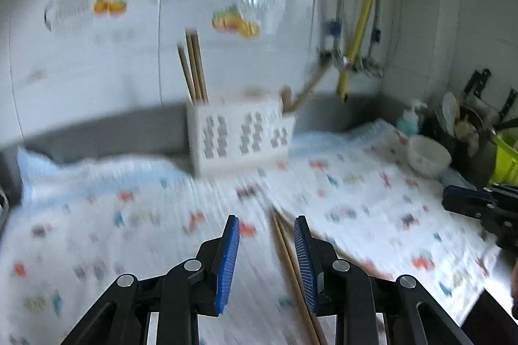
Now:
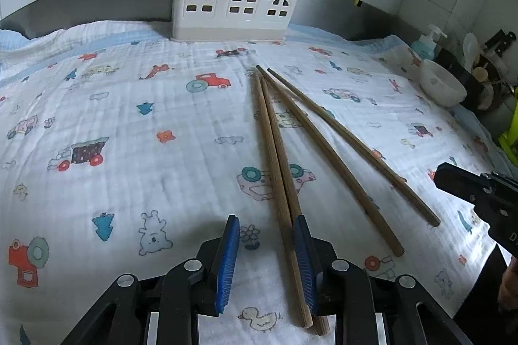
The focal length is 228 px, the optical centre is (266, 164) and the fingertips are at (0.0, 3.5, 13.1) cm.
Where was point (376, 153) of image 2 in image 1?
[368, 263]
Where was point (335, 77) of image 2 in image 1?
[334, 195]
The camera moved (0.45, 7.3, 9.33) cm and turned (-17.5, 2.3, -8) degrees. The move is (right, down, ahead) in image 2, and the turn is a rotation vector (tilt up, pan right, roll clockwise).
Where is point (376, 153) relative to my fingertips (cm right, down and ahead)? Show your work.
Match in image 1: (368, 263)
Lens distortion: too large to triangulate
Depth by eye ~ 20.1 cm
Right of the camera ~ 10.6 cm
Down from the camera ~ -1.1 cm
Offset = (right, down, depth) - fingertips = (10.6, -1.1, 20.1) - (0.0, 3.5, 13.1) = (10.6, -4.6, 7.0) cm
Between the fingers? no
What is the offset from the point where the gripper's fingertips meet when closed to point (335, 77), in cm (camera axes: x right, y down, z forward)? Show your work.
Match in image 1: (334, 195)
Lens distortion: too large to triangulate
Depth by eye ~ 29.4 cm
Right of the camera ~ 9.7 cm
Down from the camera ~ -12.4 cm
Offset = (right, down, depth) - fingertips = (9.7, -12.4, 29.4) - (0.0, 3.5, 13.1) = (9.7, -15.9, 16.3) cm
Between the fingers? no
